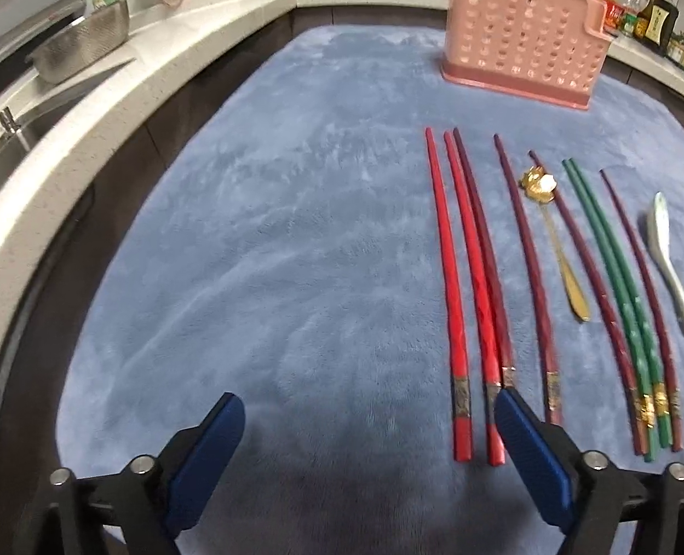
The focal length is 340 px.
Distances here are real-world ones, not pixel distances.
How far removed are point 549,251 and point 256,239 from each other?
0.184 m

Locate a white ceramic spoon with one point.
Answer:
(666,259)

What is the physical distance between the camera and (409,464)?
0.129 m

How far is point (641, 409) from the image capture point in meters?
0.120

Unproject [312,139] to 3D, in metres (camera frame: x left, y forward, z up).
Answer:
(0.025, 0.256, 0.112)

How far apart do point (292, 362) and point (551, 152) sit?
266mm

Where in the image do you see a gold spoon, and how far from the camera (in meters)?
(557, 237), 0.188 meters

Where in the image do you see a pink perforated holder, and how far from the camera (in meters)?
(524,46), 0.247 meters

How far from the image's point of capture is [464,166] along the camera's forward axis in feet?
0.736

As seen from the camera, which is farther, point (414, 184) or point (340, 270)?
point (414, 184)

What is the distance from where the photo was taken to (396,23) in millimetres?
564

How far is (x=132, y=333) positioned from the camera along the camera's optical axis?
17.6cm

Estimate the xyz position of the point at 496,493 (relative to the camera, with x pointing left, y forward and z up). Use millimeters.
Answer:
(-68, 116, -97)

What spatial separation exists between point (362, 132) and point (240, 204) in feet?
0.375

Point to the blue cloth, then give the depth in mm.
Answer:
(256, 270), 191 mm

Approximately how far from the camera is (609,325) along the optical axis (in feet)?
0.492

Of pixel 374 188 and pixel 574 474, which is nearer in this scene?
pixel 574 474

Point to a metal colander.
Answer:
(81, 46)

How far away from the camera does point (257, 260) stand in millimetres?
194

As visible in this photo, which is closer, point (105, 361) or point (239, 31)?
point (105, 361)

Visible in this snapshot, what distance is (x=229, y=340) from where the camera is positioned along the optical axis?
0.169m

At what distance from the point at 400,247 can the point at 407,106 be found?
168 mm
